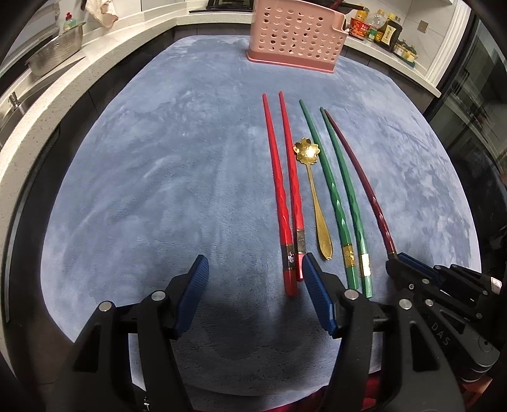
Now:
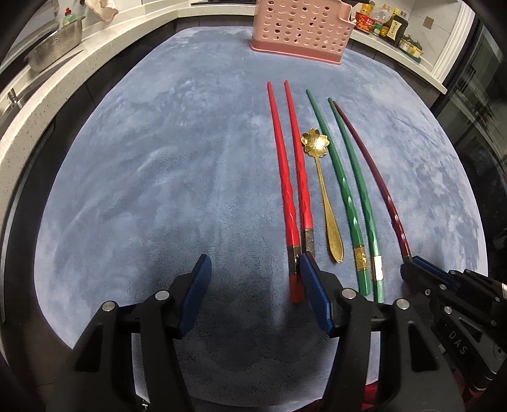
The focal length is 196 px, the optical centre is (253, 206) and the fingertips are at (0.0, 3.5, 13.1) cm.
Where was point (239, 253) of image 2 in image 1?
[238, 251]
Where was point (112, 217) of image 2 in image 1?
[120, 220]
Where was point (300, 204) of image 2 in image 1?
[292, 208]
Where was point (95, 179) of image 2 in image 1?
[103, 185]
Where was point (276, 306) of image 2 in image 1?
[272, 299]
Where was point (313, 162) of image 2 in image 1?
[305, 169]
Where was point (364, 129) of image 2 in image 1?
[354, 136]
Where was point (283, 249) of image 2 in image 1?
[277, 248]
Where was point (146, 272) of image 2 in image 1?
[154, 270]
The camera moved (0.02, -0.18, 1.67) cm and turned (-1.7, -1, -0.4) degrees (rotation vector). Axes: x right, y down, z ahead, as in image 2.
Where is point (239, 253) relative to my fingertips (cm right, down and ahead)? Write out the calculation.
In image 1: (238, 251)
Lens distortion: small
Corrected for the turn = (238, 251) rotated by (1.7, 1, 0.4) degrees = (241, 245)
Parallax in y = 245 − 253 = -8 px, too small to triangulate
Depth ≈ 12.9 cm
Right of the camera = (x − centre x) × depth / focal length = (239 − 253) × 12.9 / 196 = -0.9 cm
Down from the camera = (y − centre y) × depth / focal length = (253 − 206) × 12.9 / 196 = 3.1 cm
Offset = (right, down, depth) − fingertips = (-0.9, 3.1, 12.9) − (0.0, 3.5, 13.1) = (-0.9, -0.4, -0.2) cm
Between the fingers? yes
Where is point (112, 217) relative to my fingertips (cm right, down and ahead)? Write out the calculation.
In image 1: (120, 220)
Lens distortion: too large to triangulate
Depth ≈ 12.7 cm
Right of the camera ≈ -11.4 cm
Down from the camera ≈ 1.0 cm
Offset = (right, down, depth) − fingertips = (-11.4, 1.0, 12.7) − (0.0, 3.5, 13.1) = (-11.4, -2.5, -0.4) cm
Between the fingers? no
